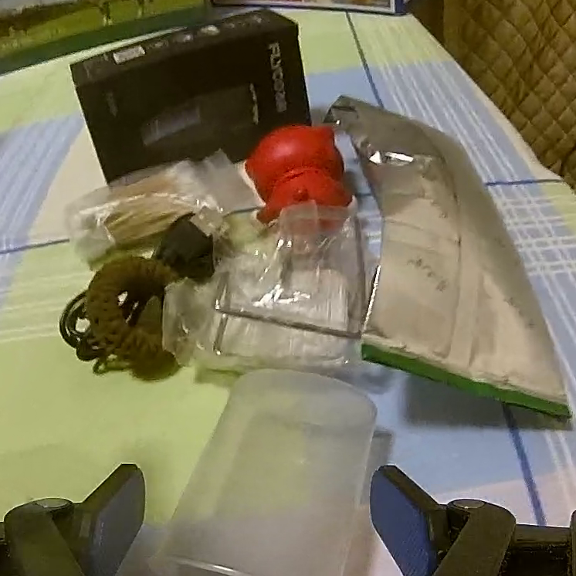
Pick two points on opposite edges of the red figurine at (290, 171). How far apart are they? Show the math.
Real size: about 4.6 cm
Opposite edges: (252, 181), (342, 160)
Size in the image = sqrt((342 - 252)^2 + (181 - 160)^2) = 92 px
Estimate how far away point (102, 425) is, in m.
0.220
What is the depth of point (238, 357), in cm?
20.7
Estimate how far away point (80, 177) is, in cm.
35.1
